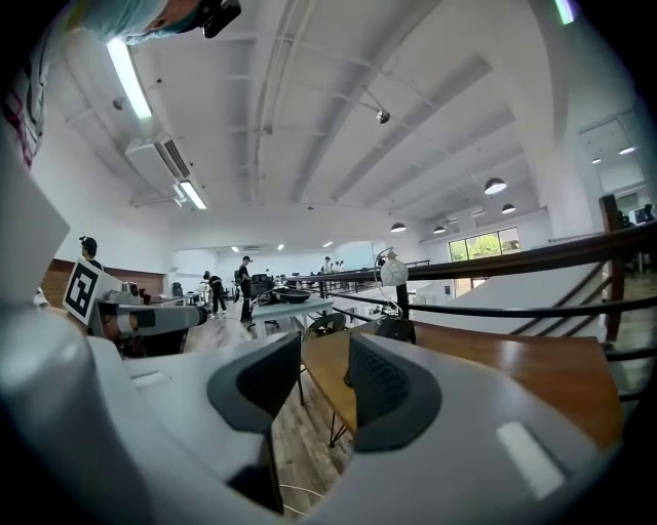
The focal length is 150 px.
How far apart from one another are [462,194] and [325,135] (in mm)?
5335

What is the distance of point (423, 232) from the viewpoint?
6.407 metres

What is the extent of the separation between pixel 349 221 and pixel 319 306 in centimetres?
467.2

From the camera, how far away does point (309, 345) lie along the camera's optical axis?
2.364 feet

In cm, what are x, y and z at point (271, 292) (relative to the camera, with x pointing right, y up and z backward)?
(-75.5, -47.2, -206.5)

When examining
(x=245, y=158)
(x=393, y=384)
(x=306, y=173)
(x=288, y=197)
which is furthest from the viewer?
(x=288, y=197)

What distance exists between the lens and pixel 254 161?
3115 mm

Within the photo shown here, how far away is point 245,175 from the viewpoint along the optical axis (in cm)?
368.0

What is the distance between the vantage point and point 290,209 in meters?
5.319

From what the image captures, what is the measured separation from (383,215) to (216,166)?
237.68 inches

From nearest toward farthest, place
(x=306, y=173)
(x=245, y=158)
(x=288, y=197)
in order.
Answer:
(x=245, y=158) < (x=306, y=173) < (x=288, y=197)

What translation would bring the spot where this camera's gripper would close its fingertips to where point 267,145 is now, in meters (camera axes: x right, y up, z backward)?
(-1.245, 2.493, -2.673)

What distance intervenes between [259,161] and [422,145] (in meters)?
4.006

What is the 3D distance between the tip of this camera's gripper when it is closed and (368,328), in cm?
82.2

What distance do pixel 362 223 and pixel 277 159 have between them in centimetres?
383.6

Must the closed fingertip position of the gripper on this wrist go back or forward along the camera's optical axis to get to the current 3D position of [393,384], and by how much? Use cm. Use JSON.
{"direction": "back", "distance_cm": 4.7}

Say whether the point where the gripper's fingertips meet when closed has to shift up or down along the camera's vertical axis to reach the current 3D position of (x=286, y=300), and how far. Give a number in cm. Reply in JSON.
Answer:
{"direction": "down", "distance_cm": 48.9}

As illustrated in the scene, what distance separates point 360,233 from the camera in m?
5.909

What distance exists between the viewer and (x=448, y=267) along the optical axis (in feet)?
2.295

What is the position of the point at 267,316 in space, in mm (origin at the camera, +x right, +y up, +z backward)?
(-594, -586, -1473)

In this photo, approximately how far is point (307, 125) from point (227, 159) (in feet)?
6.608

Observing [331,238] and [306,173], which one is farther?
[331,238]

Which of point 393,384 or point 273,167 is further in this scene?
point 273,167

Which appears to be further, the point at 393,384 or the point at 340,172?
the point at 340,172

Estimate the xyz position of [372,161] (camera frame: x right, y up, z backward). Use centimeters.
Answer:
(126.8, 267.9, -377.4)

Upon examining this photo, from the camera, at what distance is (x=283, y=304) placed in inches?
74.29

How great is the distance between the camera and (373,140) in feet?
10.231
